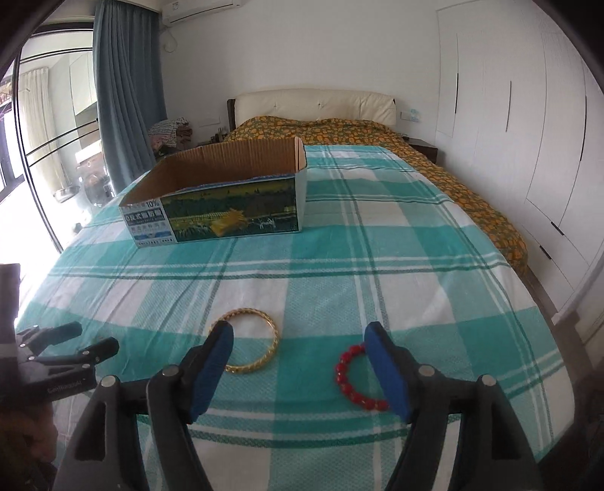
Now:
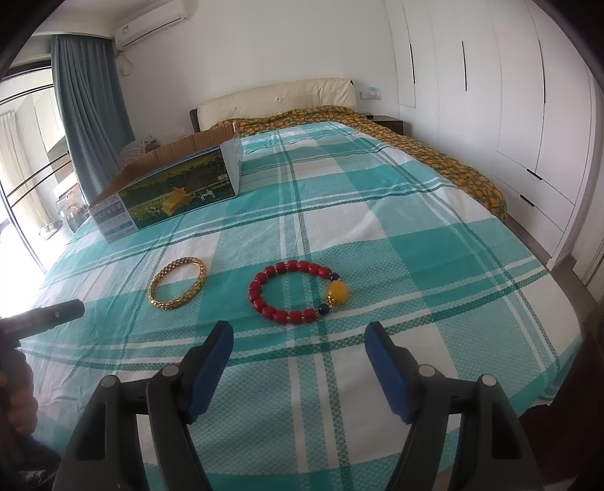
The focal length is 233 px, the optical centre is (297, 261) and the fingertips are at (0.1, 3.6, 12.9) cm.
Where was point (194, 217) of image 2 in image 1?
[252, 247]
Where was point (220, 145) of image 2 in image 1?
[294, 174]
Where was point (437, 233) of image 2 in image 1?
[494, 323]
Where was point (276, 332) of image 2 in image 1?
[361, 416]
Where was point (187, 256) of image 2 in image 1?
[252, 305]
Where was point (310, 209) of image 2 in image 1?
[385, 272]
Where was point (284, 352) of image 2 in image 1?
[371, 438]
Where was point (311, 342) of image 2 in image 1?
[394, 428]
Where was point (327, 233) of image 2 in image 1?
[405, 310]
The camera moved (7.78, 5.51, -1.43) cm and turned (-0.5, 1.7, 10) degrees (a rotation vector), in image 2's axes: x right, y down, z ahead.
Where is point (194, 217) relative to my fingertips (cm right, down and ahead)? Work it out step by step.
Match in image 1: (252, 247)
Lens distortion: too large to triangulate
Estimated depth ≈ 31.0 cm
Right of the camera ≈ -14.9 cm
Down from the camera ≈ -6.4 cm
From the fingertips = (right, down, depth) - fingertips = (-14.9, -6.4, 31.0) - (0.1, 3.6, 12.9) = (-15.0, -10.0, 18.1) cm
Between the fingers? no
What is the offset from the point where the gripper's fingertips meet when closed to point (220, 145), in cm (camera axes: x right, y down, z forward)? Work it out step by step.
Match in image 1: (294, 174)
Lens distortion: too large to triangulate
Estimated depth ≈ 27.8 cm
Right of the camera ≈ -10.7 cm
Down from the camera ≈ -15.8 cm
From the fingertips = (right, down, depth) - fingertips = (-10.7, -15.8, 27.8) - (0.1, 3.6, 12.9) = (-10.8, -19.4, 14.9) cm
Between the fingers? no
